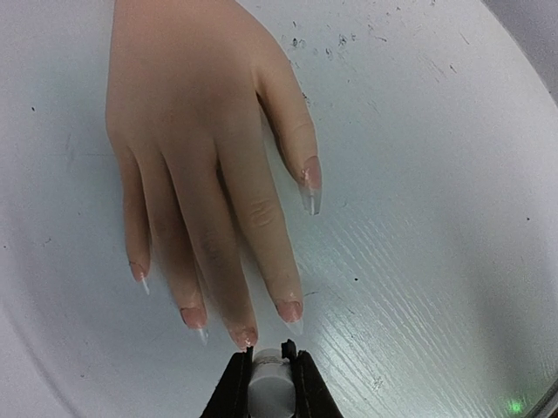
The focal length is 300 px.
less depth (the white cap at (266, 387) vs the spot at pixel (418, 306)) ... The white cap at (266, 387)
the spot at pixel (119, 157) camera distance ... 0.121 m
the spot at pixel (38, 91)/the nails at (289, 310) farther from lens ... The spot at pixel (38, 91)
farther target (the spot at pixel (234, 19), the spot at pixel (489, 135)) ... The spot at pixel (489, 135)
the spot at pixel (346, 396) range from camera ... 0.129 m
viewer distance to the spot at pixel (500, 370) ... 0.130 m
